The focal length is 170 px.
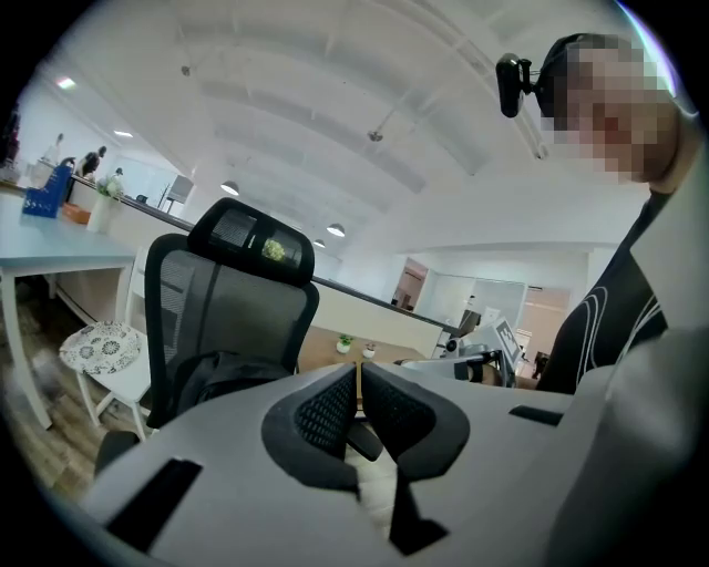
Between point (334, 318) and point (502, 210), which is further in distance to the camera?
point (502, 210)

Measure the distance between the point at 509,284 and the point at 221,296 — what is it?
174.02 inches

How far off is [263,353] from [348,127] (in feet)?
11.545

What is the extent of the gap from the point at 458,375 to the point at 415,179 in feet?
12.709

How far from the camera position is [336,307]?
102.6 cm

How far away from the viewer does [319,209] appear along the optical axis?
4889mm

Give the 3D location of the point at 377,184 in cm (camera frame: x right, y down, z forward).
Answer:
(51.9, -229.3, 357.7)

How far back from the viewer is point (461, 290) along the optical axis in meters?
3.822

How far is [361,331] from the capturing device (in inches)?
43.77

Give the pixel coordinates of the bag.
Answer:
(223, 378)

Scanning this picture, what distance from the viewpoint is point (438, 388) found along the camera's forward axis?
66 mm

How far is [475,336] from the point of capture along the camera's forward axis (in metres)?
0.192

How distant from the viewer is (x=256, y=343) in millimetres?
476

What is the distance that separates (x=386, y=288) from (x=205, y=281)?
3959mm

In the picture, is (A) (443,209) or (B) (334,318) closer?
(B) (334,318)

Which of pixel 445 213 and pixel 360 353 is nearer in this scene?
pixel 360 353

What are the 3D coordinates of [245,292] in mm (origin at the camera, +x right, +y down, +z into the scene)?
(-327, 33, 447)

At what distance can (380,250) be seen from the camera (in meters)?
4.205

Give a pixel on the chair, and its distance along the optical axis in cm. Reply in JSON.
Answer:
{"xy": [227, 294], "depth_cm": 40.9}
